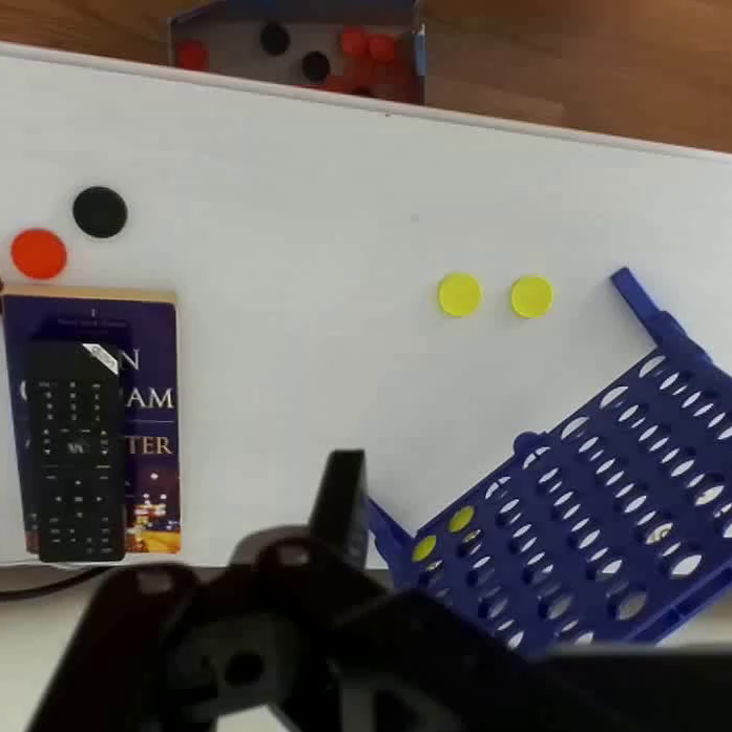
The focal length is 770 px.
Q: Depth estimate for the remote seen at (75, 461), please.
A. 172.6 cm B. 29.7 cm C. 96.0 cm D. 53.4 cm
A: D.
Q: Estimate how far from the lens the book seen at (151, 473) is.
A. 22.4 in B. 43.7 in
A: A.
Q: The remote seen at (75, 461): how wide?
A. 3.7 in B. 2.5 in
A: B.
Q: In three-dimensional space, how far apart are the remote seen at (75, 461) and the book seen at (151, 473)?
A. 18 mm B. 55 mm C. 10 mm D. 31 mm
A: B.
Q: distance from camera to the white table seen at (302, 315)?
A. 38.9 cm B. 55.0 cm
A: B.
